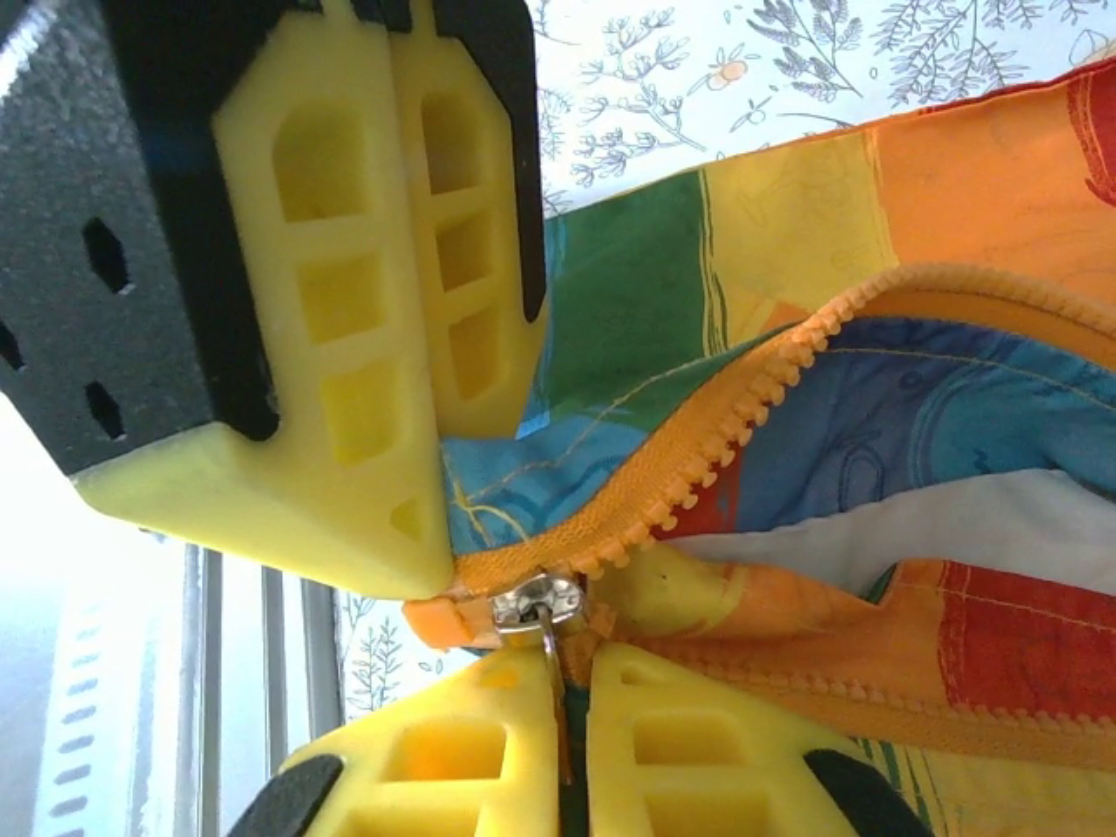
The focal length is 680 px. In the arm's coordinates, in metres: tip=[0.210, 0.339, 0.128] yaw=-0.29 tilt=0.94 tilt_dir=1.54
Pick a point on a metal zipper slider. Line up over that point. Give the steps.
Metal zipper slider: at (541, 611)
Where the gripper would land: (704, 711)
Offset right in the picture ≈ 0.000 m
Offset up in the picture ≈ 0.006 m
Picture right, in the arm's axes = (cos(yaw), sin(yaw)) = (cos(-0.29), sin(-0.29)) = (0.958, -0.286)
Picture up, in the arm's axes = (-sin(yaw), cos(yaw)) = (0.286, 0.958)
Move = offset right * picture right + offset up * picture up = 0.000 * (0.958, -0.286) + 0.006 * (0.286, 0.958) = (0.002, 0.006) m
Target = tip + move = (0.210, 0.339) + (0.002, 0.006) = (0.212, 0.345) m
Length of the move = sqrt(0.002^2 + 0.006^2) = 0.006 m
Already lined up (within 0.02 m)? 0.006 < 0.02, so yes
